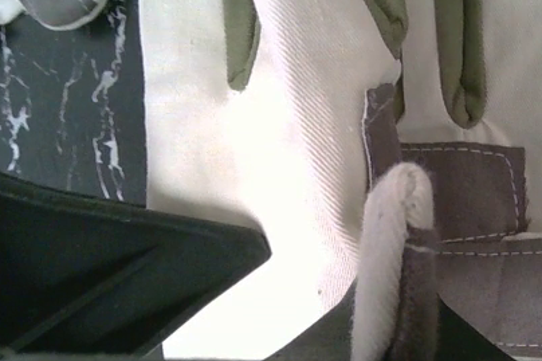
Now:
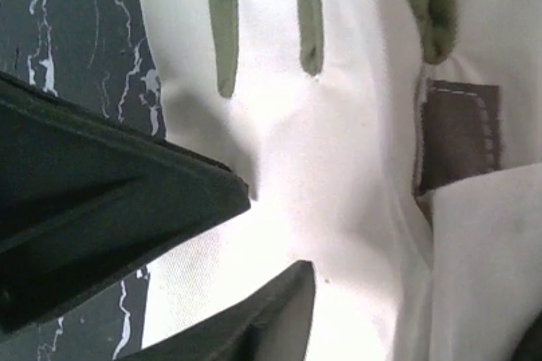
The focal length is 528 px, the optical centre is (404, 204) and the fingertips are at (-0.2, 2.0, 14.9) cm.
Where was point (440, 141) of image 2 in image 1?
[473, 195]
